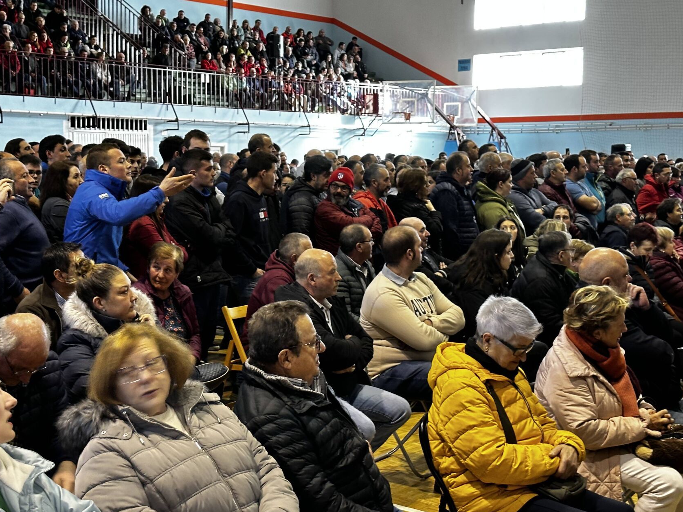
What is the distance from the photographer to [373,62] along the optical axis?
84.2ft

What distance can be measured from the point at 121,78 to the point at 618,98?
1245 cm

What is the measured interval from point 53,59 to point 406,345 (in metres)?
11.6

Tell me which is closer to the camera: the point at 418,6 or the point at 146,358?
the point at 146,358

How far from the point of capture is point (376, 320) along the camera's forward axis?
453 centimetres

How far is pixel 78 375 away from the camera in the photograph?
121 inches

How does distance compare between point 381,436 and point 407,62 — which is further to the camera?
point 407,62

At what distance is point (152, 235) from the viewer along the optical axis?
198 inches

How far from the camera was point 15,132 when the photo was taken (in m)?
13.9

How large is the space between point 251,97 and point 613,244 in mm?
12196

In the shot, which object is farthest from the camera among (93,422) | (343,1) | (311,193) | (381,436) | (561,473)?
(343,1)

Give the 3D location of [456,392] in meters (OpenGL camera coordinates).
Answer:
(0.42, -0.50, -3.09)

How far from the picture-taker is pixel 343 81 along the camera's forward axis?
21160 mm

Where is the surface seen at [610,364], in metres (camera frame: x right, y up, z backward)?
(1.12, -0.45, -3.51)

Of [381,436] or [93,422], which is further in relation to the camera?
[381,436]

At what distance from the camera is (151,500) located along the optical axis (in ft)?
7.55

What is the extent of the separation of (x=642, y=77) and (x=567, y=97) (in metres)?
1.99

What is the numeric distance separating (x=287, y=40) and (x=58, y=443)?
68.6 feet

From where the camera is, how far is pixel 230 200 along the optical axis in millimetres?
5910

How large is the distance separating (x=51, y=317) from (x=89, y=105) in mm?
11929

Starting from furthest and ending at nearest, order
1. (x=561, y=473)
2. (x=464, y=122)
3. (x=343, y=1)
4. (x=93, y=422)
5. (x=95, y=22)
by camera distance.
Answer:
(x=343, y=1) > (x=464, y=122) > (x=95, y=22) > (x=561, y=473) > (x=93, y=422)

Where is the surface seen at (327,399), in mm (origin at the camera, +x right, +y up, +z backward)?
(-49, -509, -2970)

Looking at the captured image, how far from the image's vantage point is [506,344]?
3172 mm
